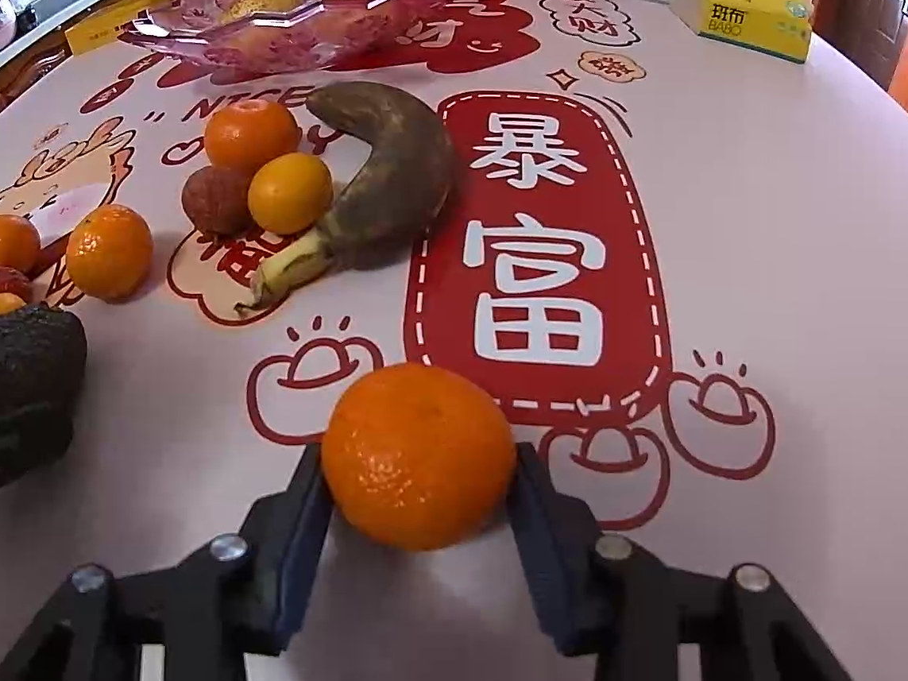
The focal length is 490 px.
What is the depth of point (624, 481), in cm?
12.4
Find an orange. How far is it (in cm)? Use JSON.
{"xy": [415, 446], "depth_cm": 9.9}
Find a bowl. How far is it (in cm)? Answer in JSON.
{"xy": [326, 30], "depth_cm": 22.5}
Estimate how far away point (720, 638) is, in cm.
5.9
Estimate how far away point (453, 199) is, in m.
0.20
